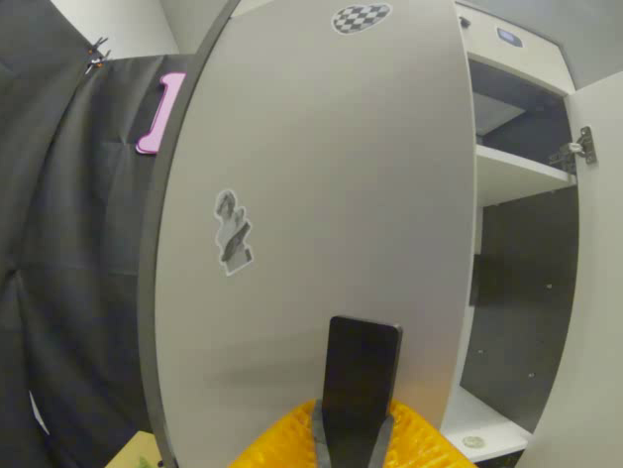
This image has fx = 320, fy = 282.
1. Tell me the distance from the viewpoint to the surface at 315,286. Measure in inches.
From where the picture was taken, the surface at 315,286 is about 7.9 inches away.
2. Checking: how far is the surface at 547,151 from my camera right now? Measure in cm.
The distance from the camera to the surface at 547,151 is 39.3 centimeters.
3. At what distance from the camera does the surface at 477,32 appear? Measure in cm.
The range from the camera to the surface at 477,32 is 30.3 centimeters.
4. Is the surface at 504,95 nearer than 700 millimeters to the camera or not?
yes
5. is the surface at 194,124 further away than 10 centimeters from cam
yes
